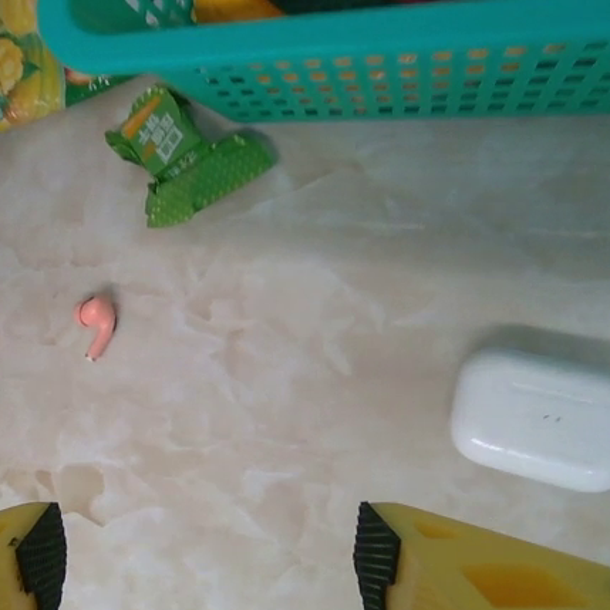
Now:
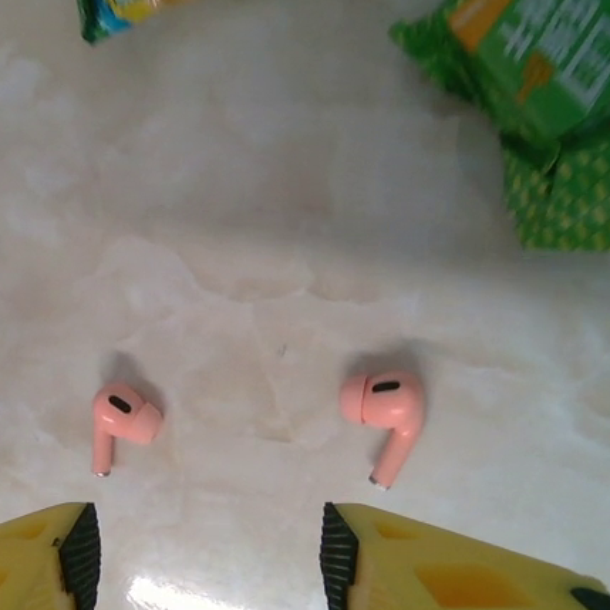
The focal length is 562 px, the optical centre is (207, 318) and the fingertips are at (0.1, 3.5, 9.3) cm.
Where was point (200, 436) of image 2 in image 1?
[11, 346]
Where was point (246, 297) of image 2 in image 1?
[41, 268]
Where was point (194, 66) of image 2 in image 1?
[28, 154]
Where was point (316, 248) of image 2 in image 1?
[75, 240]
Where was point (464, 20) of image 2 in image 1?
[127, 128]
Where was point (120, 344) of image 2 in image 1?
out of view
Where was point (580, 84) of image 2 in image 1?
[164, 153]
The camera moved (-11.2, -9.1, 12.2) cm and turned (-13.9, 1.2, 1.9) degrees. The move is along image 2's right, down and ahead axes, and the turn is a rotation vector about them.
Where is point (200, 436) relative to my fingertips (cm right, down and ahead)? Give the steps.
Same point in image 1: (11, 346)
Lens distortion: small
Without the rotation = (11, 346) rotated by (13.9, -1.2, -1.9) degrees = (-7, 215)
Parallax in y = 215 − 436 = -221 px
Pixels from centre = 215 − 318 = -103 px
Depth = (focal length × move down − pixels from centre × move ahead) / parallax = (562 × (-9.1) − (-103) × 12.2) / (-221) = (-5114.2 − (-1256.6)) / (-221) = -3857.6 / (-221) = 17.5 cm
Right of the camera = (x − centre x) × depth / focal length = (200 − 207) × 17.5 / 562 = -0.2 cm
Down from the camera = (y − centre y) × depth / focal length = (436 − 318) × 17.5 / 562 = 3.7 cm
From the fingertips = (right, down, depth) − fingertips = (-0.2, 3.7, 17.5) − (0.1, 3.5, 9.3) = (-0.3, 0.2, 8.2) cm
Would the fingertips close on that exact spot? no
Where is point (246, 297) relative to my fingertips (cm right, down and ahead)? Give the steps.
Same point in image 1: (41, 268)
Lens distortion: small
Without the rotation = (41, 268) rotated by (13.9, -1.2, -1.9) degrees = (15, 130)
Parallax in x = 15 − 246 = -231 px
Pixels from centre = 15 − 207 = -192 px
Depth = (focal length × move right − pixels from centre × move ahead) / parallax = (562 × (-11.2) − (-192) × 12.2) / (-231) = (-6294.4 − (-2342.4)) / (-231) = -3952 / (-231) = 17.1 cm
Right of the camera = (x − centre x) × depth / focal length = (246 − 207) × 17.1 / 562 = 1.2 cm
Down from the camera = (y − centre y) × depth / focal length = (297 − 318) × 17.1 / 562 = -0.6 cm
From the fingertips = (right, down, depth) − fingertips = (1.2, -0.6, 17.1) − (0.1, 3.5, 9.3) = (1.1, -4.1, 7.8) cm
Would the fingertips close on that exact spot? no
